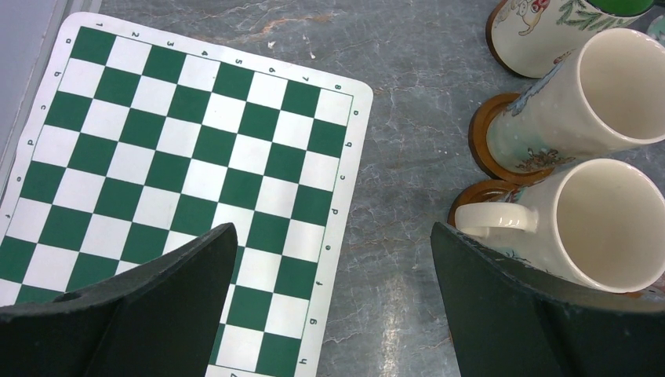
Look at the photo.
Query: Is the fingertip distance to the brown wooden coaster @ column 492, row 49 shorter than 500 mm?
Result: Yes
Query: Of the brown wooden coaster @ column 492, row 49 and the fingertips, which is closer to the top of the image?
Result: The brown wooden coaster @ column 492, row 49
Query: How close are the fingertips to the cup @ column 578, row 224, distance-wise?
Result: 255 mm
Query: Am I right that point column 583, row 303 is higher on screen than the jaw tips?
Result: No
